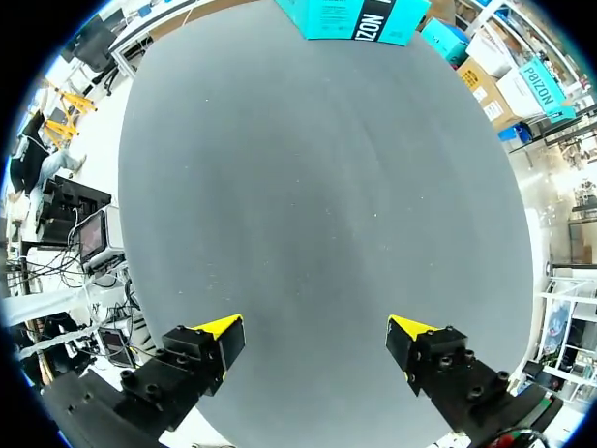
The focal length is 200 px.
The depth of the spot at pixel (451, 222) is 0.215 meters.
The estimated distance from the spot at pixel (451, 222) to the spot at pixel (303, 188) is 0.199 meters.
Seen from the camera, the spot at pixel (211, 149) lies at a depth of 0.217 meters.
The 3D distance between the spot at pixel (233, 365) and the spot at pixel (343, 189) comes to 0.236 meters.
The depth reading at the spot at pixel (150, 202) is 0.206 meters.
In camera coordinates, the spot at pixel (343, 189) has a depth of 0.215 meters.
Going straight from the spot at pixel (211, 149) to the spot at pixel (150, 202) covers 0.102 meters.
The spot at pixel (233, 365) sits 0.183 meters from the camera.
